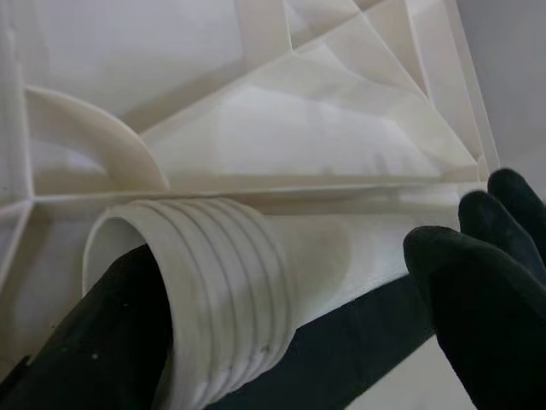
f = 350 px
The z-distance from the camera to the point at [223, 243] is 7.1cm.
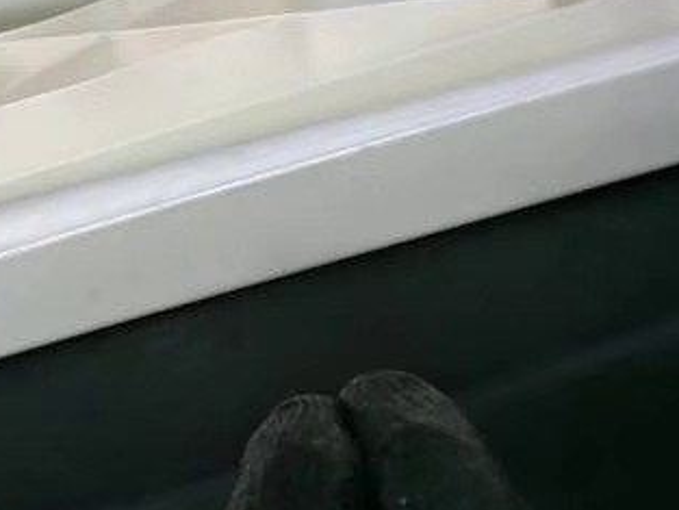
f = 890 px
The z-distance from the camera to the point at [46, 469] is 21.8cm.
